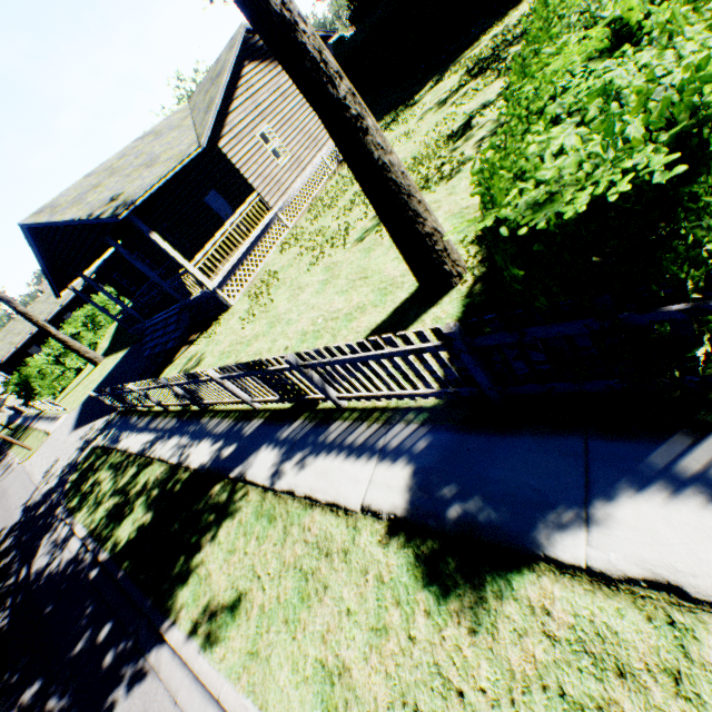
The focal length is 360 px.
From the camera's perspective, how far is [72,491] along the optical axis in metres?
11.1

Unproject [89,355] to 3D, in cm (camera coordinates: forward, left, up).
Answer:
(2670, 1999, 4)

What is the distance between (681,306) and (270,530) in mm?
4859

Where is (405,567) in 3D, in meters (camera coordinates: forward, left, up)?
(3.36, -0.47, -2.00)

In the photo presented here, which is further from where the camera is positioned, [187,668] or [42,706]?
[42,706]

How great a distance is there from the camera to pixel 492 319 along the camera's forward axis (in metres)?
3.05

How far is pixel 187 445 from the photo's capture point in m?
8.08

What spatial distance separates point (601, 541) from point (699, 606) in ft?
1.85

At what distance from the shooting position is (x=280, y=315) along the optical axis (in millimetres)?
9984

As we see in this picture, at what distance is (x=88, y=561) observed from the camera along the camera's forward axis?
771 centimetres

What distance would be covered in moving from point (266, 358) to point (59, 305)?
1887 inches

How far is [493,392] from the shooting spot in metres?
3.74

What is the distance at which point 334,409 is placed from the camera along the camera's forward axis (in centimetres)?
561

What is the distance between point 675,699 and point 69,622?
354 inches

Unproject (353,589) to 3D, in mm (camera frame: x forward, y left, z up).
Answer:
(3545, 28, -2321)

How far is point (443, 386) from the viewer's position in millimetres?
4184

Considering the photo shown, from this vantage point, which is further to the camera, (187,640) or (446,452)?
(187,640)

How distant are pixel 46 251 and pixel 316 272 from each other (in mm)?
13478

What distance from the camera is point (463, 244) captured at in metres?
6.36

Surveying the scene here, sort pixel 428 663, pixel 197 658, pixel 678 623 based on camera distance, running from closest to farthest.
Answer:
pixel 678 623 < pixel 428 663 < pixel 197 658

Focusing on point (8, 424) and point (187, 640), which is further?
point (8, 424)

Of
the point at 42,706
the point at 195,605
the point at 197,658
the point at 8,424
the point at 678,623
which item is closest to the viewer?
the point at 678,623

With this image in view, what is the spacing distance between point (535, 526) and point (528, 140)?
3.02 m
